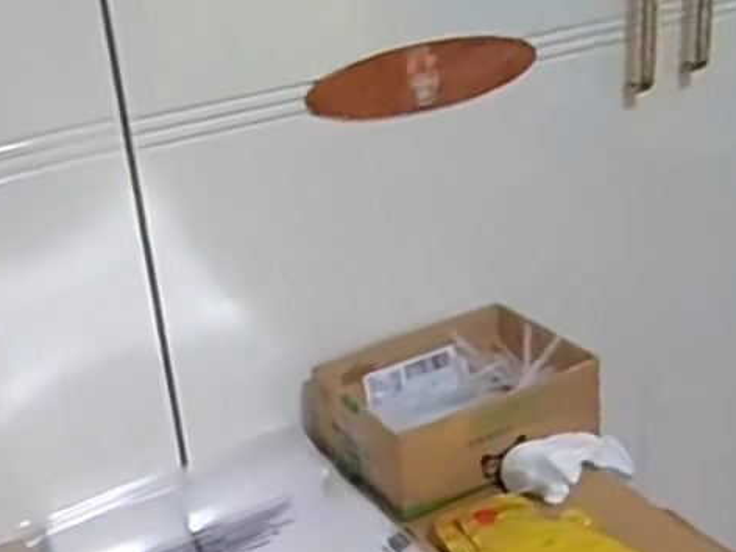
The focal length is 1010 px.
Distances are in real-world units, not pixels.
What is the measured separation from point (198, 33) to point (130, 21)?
2.18 inches

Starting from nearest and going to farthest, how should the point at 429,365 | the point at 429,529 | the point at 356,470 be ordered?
the point at 429,529 → the point at 356,470 → the point at 429,365

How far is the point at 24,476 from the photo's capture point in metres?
0.732

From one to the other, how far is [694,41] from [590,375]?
1.046 feet

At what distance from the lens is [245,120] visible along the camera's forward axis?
716 millimetres

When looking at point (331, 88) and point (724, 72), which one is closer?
point (331, 88)

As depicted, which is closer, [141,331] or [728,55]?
[141,331]

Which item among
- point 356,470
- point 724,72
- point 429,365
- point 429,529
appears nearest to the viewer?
point 429,529

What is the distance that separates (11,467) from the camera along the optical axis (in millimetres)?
727

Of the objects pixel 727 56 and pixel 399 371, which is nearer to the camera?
pixel 399 371

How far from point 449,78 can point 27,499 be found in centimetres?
44.5

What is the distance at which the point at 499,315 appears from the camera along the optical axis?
0.862 metres

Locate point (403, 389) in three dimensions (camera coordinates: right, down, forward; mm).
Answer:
(28, 91, 818)

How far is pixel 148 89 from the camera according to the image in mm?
668

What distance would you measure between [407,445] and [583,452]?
0.471 feet

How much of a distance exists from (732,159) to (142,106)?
2.786 ft

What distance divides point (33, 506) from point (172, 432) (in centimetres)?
11.2

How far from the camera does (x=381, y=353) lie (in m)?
0.811

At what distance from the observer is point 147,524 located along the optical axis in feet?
2.513

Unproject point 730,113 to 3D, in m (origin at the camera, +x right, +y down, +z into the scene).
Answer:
(0.444, -0.200, 1.253)

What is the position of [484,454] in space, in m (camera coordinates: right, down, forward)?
(0.082, 0.127, 0.728)

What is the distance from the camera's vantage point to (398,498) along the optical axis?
0.705 metres

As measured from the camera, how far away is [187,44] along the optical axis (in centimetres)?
68.0
